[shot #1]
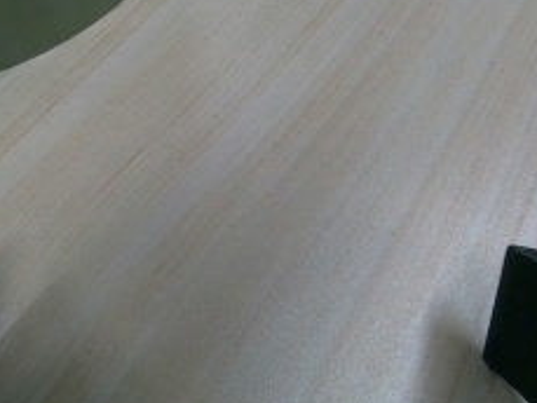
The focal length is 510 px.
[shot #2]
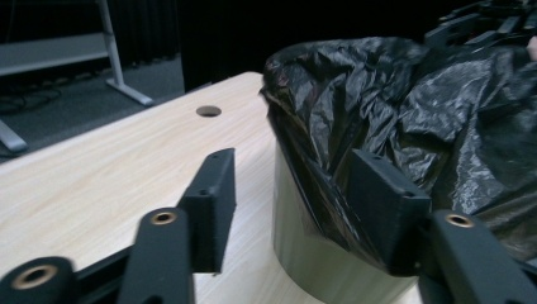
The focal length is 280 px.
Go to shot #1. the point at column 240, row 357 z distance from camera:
10 cm.
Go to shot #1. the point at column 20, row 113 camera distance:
12 cm.
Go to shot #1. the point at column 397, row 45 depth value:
14 cm.
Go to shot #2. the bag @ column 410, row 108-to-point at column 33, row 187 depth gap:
14 cm.
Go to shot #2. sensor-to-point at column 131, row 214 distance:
32 cm.
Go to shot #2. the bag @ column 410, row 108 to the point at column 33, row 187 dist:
43 cm.
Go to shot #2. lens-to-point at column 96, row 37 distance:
186 cm.
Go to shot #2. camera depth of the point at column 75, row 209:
32 cm.
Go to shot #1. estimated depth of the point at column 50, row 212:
11 cm.
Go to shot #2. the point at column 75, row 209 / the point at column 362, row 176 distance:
35 cm.
